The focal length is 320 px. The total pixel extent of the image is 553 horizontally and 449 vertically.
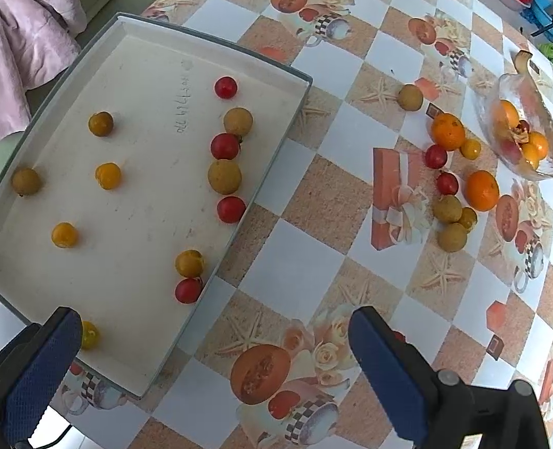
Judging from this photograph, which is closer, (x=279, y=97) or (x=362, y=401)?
(x=362, y=401)

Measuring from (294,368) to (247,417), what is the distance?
5.6cm

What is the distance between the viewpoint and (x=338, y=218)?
261mm

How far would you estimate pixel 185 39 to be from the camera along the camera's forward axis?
0.254 metres

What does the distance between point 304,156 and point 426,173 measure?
12.2cm

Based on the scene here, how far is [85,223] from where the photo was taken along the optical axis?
0.758ft

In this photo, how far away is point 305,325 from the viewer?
0.791ft

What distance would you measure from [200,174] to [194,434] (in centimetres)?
21.7

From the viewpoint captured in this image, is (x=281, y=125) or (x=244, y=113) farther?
(x=281, y=125)

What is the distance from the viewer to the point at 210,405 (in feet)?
0.724

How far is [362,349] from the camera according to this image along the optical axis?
10.2cm

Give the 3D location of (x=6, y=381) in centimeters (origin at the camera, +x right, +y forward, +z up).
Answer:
(-6.6, 5.1, -4.2)

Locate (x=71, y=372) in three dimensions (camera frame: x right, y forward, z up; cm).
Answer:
(-17.1, 21.1, -13.3)

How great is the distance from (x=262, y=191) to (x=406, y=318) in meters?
0.165

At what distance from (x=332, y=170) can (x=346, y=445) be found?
0.239 m

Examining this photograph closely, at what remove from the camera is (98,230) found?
232 mm

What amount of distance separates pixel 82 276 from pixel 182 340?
98 mm

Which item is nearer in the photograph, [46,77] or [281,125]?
[281,125]

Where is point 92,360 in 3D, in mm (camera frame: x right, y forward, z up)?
(-136, 197, -107)

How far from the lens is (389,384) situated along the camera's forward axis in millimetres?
82

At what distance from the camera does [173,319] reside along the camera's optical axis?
230 mm
